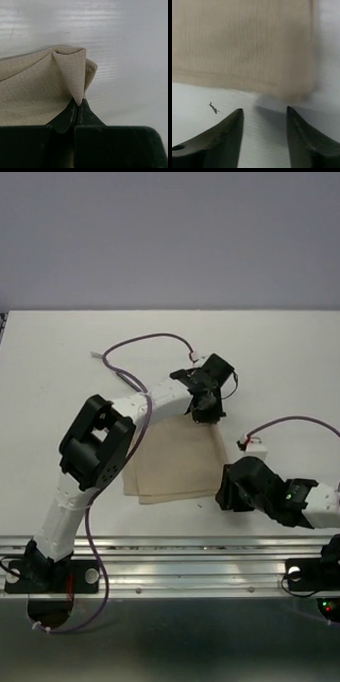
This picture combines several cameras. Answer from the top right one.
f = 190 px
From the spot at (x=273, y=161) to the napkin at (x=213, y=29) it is 12 centimetres.
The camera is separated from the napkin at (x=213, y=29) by 16 centimetres.
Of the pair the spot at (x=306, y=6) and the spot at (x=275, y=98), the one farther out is the spot at (x=275, y=98).
